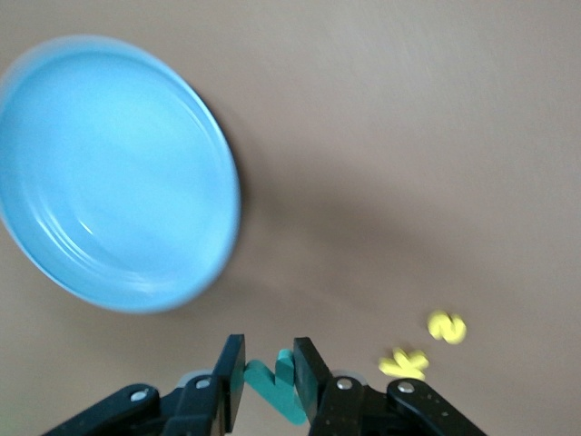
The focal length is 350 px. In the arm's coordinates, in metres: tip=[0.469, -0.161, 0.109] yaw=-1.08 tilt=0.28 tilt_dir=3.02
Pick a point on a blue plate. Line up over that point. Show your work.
Blue plate: at (109, 173)
Where the gripper would land: (271, 355)
Offset right in the image ≈ -0.150 m
Offset up in the image ≈ 0.064 m
Image right, in the arm's axes = (cos(yaw), sin(yaw)) = (cos(-1.08), sin(-1.08)) = (0.471, -0.882)
Image up, in the arm's axes = (-sin(yaw), cos(yaw)) = (0.882, 0.471)
Move = offset right · image right + offset up · image up = -0.150 · (0.471, -0.882) + 0.064 · (0.882, 0.471) = (-0.014, 0.162) m
Target = tip + move = (0.469, -0.161) + (-0.014, 0.162) = (0.455, 0.001) m
Distance to move = √((-0.014)² + 0.162²) = 0.163 m
Already lined up (within 0.02 m)? 0.163 ≥ 0.02, so no
